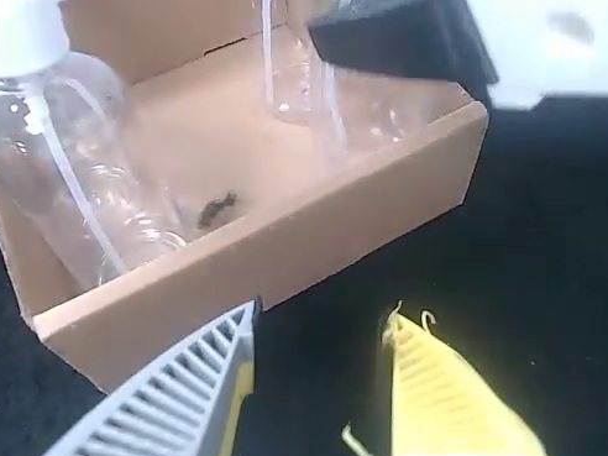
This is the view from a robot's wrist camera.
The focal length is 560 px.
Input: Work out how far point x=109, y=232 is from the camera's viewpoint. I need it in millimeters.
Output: Around 174 mm
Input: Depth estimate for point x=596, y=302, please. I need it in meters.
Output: Around 0.208 m
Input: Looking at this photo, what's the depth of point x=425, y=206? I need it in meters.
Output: Around 0.217 m
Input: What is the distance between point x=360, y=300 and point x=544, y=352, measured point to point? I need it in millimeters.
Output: Around 67 mm
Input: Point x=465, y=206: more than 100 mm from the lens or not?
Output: Yes
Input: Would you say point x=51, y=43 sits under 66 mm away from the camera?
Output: No
